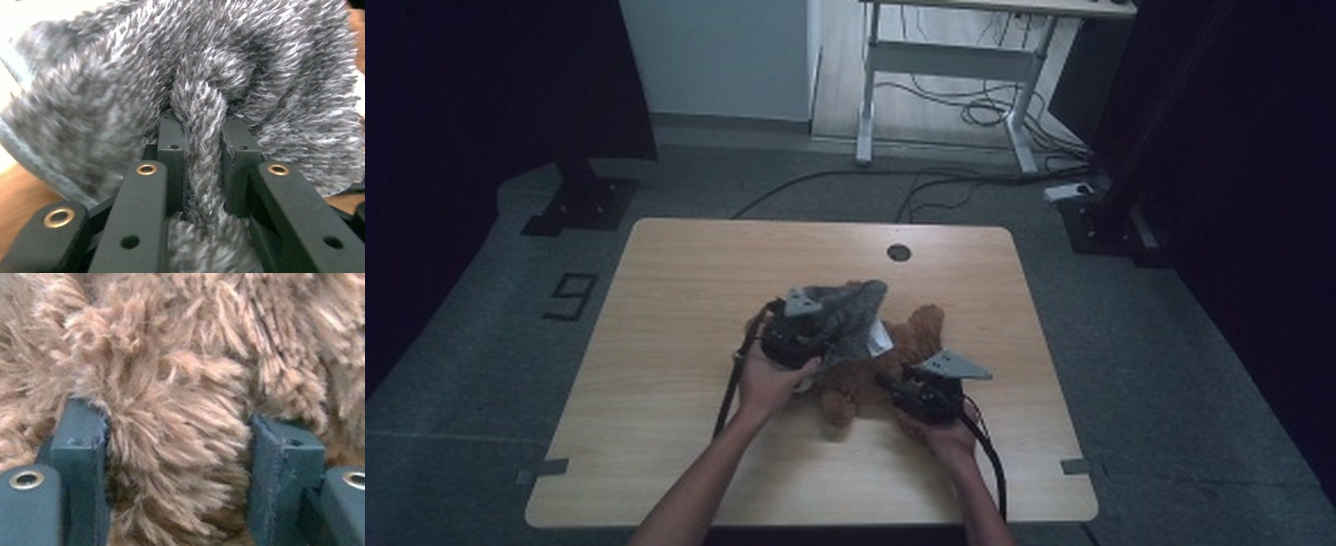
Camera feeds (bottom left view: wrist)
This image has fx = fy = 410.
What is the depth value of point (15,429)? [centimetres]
about 9.8 centimetres
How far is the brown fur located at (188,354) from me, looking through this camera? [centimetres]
about 8.4 centimetres
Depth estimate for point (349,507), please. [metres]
about 0.070 metres
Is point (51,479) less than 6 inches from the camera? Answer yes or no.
yes
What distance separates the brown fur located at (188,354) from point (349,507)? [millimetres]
about 40 millimetres
